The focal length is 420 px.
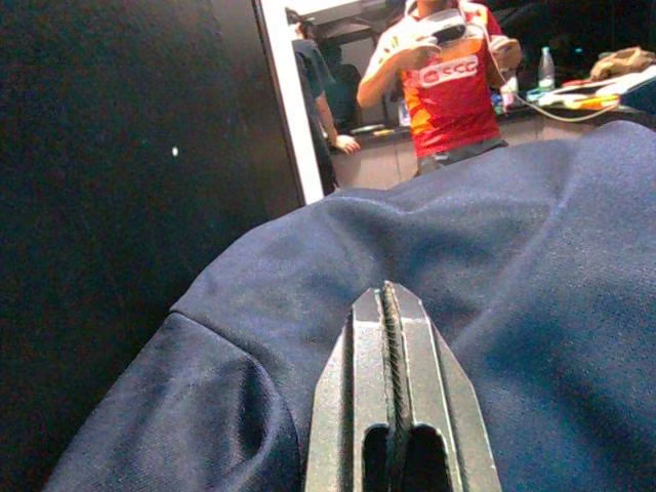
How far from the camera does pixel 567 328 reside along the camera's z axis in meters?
0.088

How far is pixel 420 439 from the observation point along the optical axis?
66mm

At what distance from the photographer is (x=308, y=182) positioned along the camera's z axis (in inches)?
44.04

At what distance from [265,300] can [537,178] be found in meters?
0.092

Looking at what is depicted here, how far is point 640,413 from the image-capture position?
0.255 ft

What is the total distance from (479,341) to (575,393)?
2.1 centimetres

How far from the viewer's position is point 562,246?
101 millimetres

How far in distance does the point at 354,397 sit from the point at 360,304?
2.5cm

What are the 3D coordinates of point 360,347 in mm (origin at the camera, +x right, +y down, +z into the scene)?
(6, 19, 79)

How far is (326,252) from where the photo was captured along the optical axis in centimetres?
14.6

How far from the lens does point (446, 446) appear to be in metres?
0.062

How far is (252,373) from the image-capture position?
0.311ft

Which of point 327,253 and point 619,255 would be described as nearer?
point 619,255

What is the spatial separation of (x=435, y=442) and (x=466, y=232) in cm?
6.7

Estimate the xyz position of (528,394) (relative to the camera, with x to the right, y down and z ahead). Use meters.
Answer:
(0.041, 0.031, 0.087)

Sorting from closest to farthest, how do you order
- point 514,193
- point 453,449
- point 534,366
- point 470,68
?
1. point 453,449
2. point 534,366
3. point 514,193
4. point 470,68

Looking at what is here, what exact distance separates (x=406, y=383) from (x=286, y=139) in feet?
3.289

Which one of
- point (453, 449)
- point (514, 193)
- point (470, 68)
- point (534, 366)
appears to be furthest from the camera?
point (470, 68)

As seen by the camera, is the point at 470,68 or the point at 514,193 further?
the point at 470,68

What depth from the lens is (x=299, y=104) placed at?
44.68 inches

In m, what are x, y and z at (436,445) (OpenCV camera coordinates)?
(0.016, 0.031, 0.064)

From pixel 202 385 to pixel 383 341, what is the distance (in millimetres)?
49

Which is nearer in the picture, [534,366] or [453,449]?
[453,449]
